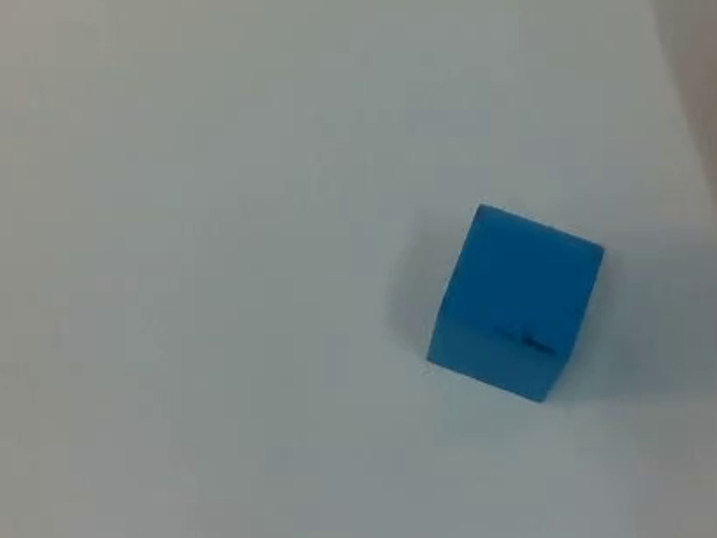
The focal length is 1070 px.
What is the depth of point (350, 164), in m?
0.450
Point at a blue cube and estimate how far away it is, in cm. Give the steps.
Position in the image: (521, 287)
Edge pixels: (487, 382), (543, 226)
Size in the image = sqrt((543 - 487)^2 + (382 - 226)^2) = 166 px
True size ≈ 6.3 cm
Distance = focal length * true size / size in the image = 1070 * 6.3 / 166 = 40.6 cm
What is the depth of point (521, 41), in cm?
47.9
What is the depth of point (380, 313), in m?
0.427
